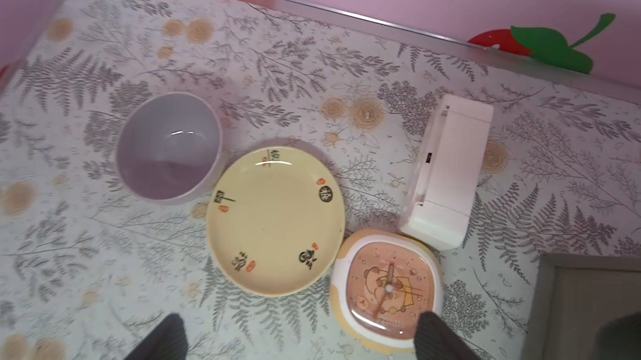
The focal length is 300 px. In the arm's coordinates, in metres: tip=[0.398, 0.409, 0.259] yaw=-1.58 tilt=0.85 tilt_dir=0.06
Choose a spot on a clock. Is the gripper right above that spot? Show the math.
Clock: pixel (388, 289)
Going straight down, the gripper lands at: (317, 306)
Offset right in the picture ~ 0.067 m
Offset up in the picture ~ 0.015 m
Picture right, in the arm's axes = (cos(yaw), sin(yaw)) = (cos(-1.58), sin(-1.58)) = (-0.009, -1.000)
Picture up, in the arm's axes = (-sin(yaw), cos(yaw)) = (1.000, -0.009)
Move = offset right * picture right + offset up * picture up = 0.067 * (-0.009, -1.000) + 0.015 * (1.000, -0.009) = (0.014, -0.067) m
Target = tip + move = (0.398, 0.409) + (0.014, -0.067) = (0.412, 0.342) m
Distance to move = sqrt(0.014**2 + (-0.067)**2) = 0.068 m
Lined up (within 0.02 m)? 0.068 >= 0.02, so no
